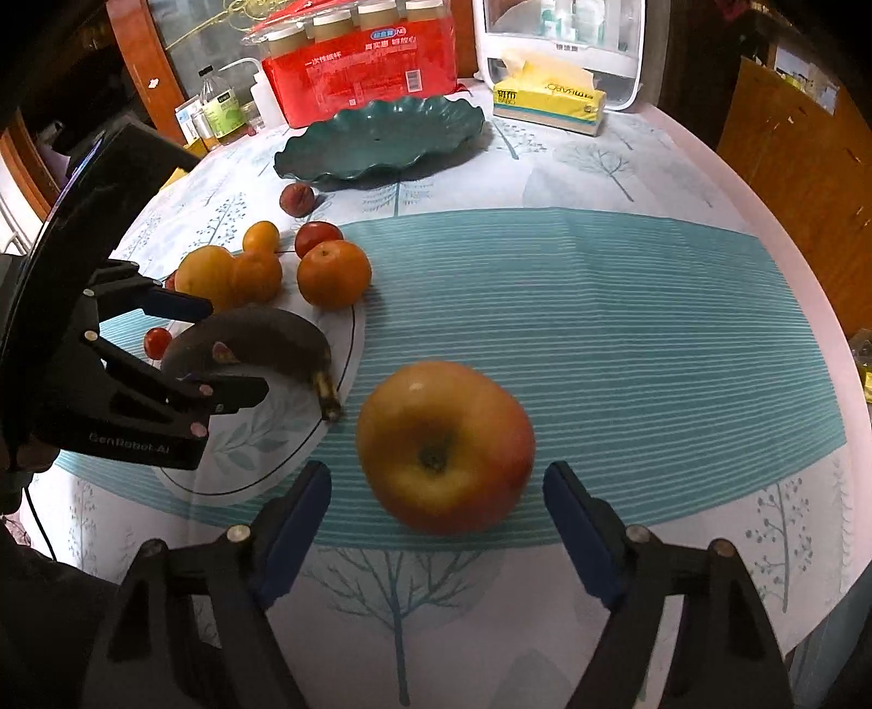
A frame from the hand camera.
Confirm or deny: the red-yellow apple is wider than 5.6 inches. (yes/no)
No.

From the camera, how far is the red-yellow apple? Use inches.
4.1 inches.

